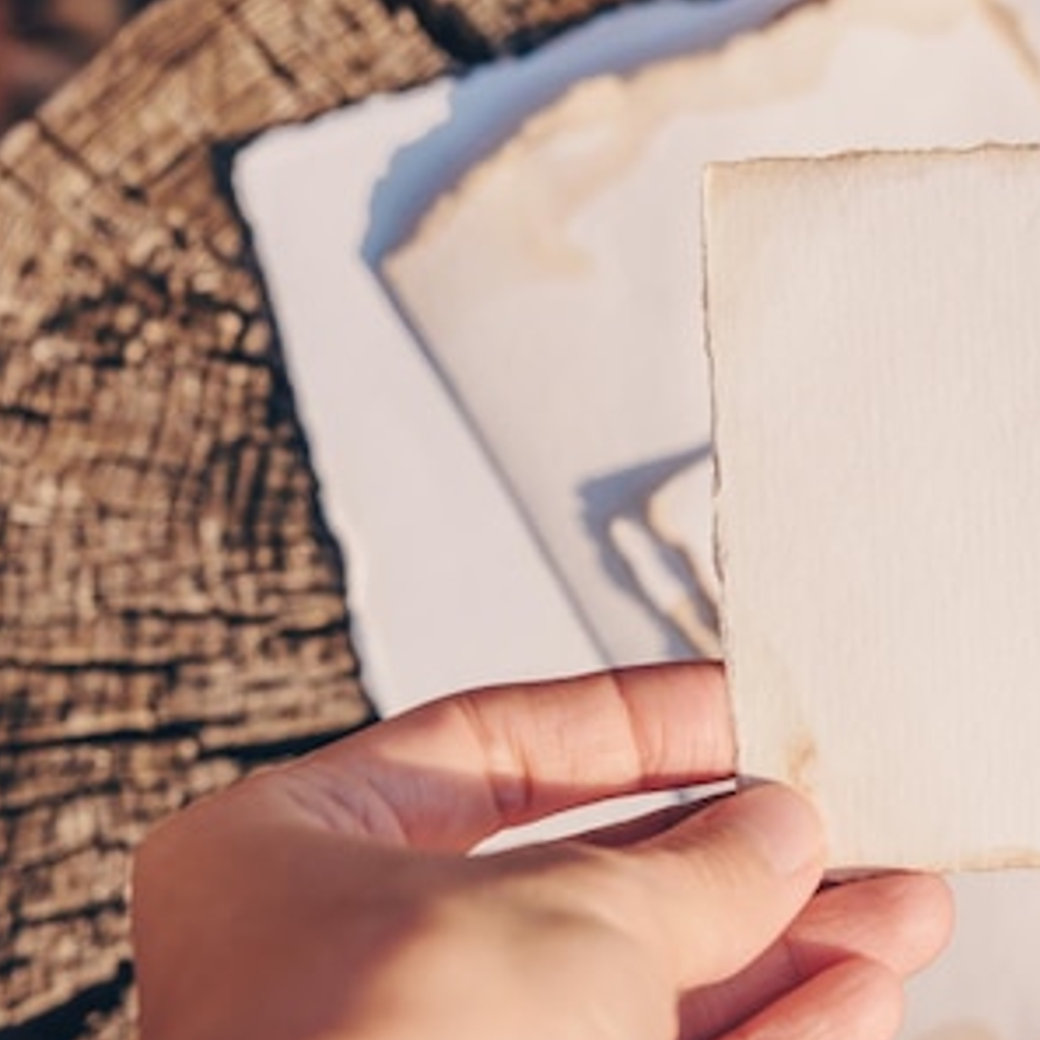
### Depth estimate for the deckled edge paper card at pixel (985,502), please. Don't use digits.
Four hundred thirty millimetres

